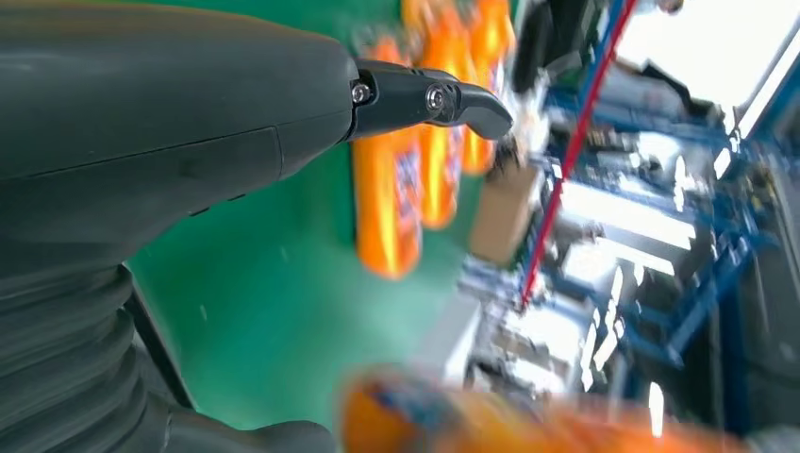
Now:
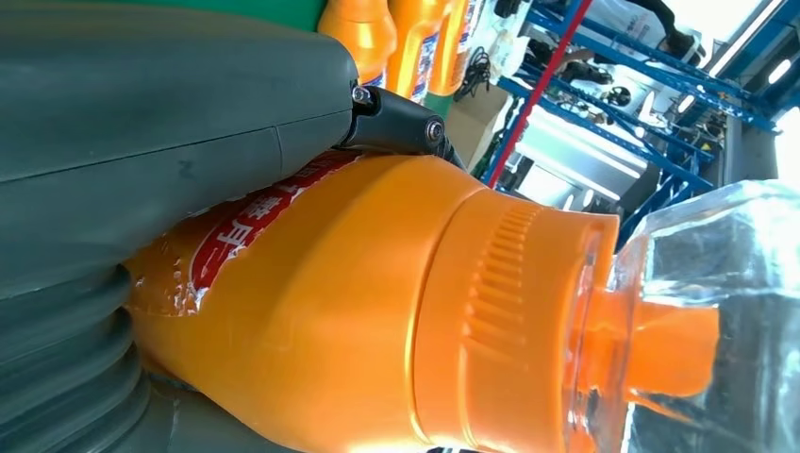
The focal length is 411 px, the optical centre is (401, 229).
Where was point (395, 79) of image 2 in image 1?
[429, 155]
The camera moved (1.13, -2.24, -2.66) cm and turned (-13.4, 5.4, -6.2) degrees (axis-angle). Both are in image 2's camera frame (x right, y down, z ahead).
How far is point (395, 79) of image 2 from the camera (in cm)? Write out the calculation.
In image 1: (429, 155)
Lens distortion: small
Without the rotation = (429, 155) rotated by (13.4, -5.4, 6.2) degrees = (405, 52)
Disparity in y = 52 - 79 = -27 px
Pixels from centre = 52 - 229 = -177 px
Depth = (focal length * move down - pixels from centre * move ahead) / disparity = (411 * (-2.24) - (-177) * (-2.66)) / (-27) = (-920.64 - 470.82) / (-27) = -1391.46 / (-27) = 51.5 cm
